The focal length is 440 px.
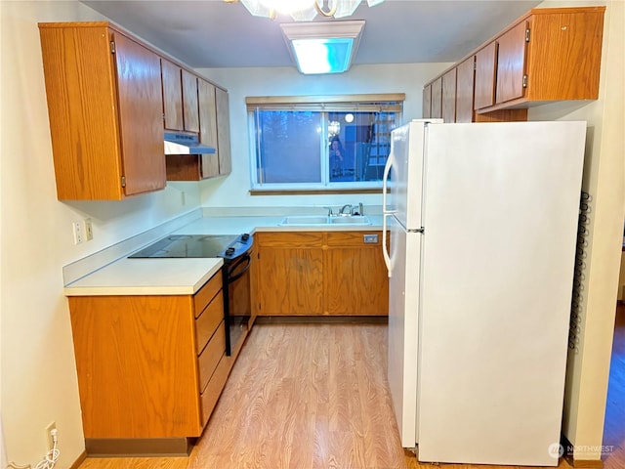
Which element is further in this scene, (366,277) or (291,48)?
(366,277)

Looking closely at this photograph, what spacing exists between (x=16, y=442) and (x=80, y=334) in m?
0.50

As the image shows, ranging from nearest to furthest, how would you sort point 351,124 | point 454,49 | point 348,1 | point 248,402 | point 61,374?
point 348,1
point 61,374
point 248,402
point 454,49
point 351,124

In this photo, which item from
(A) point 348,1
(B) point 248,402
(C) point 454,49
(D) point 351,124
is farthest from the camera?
(D) point 351,124

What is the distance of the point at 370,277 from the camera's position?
147 inches

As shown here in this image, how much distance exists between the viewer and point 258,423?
98.5 inches

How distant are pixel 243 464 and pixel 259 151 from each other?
9.49 ft

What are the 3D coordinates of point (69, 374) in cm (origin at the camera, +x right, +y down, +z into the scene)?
(-114, 66, 208)

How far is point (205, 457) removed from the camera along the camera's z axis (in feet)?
7.30

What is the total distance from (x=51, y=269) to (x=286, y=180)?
268 centimetres

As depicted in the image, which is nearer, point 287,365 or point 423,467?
point 423,467

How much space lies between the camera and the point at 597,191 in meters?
1.91

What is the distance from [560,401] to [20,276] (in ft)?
7.88

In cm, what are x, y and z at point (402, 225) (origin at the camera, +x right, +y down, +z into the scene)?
(43, -4, 212)

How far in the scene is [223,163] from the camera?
3902 millimetres

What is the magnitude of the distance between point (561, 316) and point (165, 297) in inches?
71.2

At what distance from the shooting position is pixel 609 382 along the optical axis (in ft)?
9.41

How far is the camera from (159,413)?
2174 mm

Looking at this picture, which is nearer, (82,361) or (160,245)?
(82,361)

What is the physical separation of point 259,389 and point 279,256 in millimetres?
1205

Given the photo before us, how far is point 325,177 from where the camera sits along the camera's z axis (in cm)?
434

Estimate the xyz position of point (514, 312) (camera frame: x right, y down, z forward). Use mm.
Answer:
(910, 350, 2002)

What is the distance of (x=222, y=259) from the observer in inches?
102
